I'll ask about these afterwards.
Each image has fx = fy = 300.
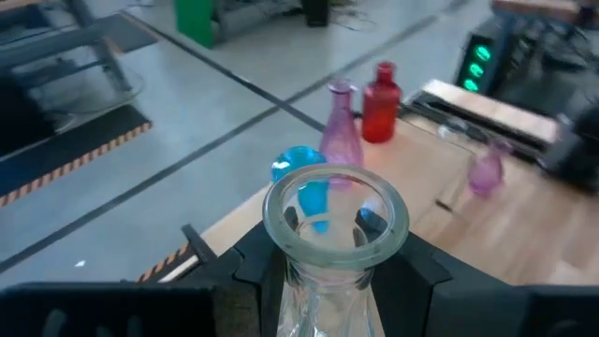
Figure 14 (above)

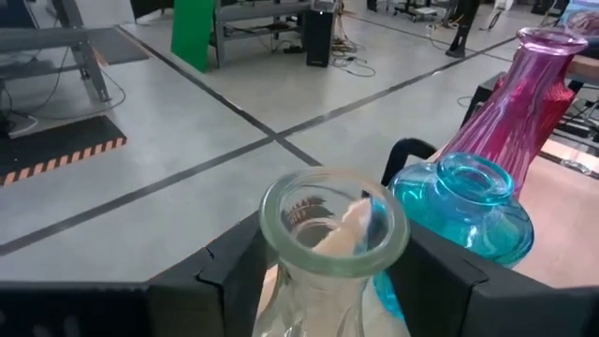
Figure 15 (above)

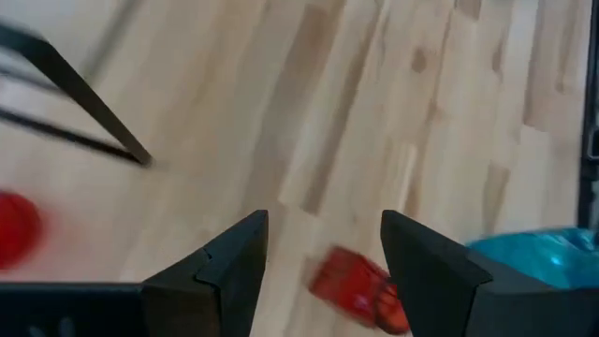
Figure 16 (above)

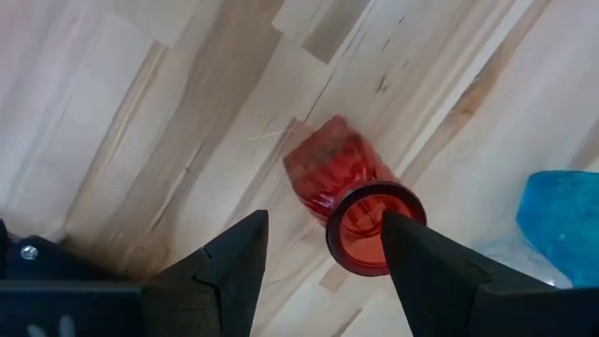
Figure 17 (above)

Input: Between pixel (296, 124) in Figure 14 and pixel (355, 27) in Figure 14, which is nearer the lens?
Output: Pixel (296, 124) in Figure 14.
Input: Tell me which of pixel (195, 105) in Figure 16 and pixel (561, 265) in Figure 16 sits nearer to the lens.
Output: Pixel (561, 265) in Figure 16.
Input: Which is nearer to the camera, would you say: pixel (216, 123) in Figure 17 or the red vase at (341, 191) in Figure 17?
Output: The red vase at (341, 191) in Figure 17.
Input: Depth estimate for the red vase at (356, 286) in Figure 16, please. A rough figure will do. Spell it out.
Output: Twenty-three centimetres.
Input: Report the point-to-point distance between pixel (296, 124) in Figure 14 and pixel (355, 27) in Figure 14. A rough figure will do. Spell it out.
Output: One hundred eighty-five centimetres.
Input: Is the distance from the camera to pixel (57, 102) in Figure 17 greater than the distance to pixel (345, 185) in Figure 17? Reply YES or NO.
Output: YES.
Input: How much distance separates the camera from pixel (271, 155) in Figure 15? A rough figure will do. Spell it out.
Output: Two hundred six centimetres.
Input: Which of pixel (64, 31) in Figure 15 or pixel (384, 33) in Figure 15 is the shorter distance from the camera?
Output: Pixel (64, 31) in Figure 15.
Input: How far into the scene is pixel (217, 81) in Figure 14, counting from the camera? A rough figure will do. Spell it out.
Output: Two hundred seventy-four centimetres.
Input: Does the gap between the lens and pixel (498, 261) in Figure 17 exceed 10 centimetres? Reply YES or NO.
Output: YES.
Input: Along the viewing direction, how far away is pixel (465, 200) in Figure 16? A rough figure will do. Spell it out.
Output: Thirty-five centimetres.
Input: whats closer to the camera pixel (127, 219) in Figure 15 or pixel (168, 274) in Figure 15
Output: Pixel (168, 274) in Figure 15.
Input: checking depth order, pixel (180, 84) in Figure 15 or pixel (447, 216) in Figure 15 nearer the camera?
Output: Pixel (447, 216) in Figure 15.
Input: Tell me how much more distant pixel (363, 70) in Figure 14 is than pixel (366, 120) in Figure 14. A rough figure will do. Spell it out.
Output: Two hundred twenty-three centimetres.
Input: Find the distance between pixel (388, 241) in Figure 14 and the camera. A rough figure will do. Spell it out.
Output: Eight centimetres.
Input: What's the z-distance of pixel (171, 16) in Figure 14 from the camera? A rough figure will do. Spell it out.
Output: Three hundred ninety-eight centimetres.
